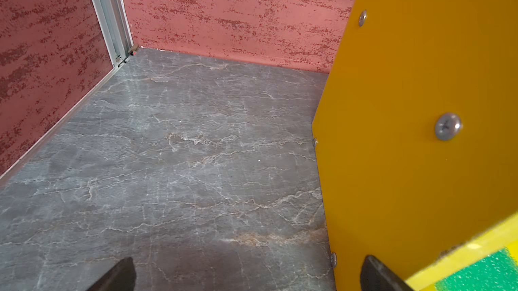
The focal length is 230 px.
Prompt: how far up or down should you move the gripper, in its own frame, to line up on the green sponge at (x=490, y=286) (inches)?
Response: down: 3 in

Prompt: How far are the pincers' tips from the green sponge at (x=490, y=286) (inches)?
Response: roughly 7 in

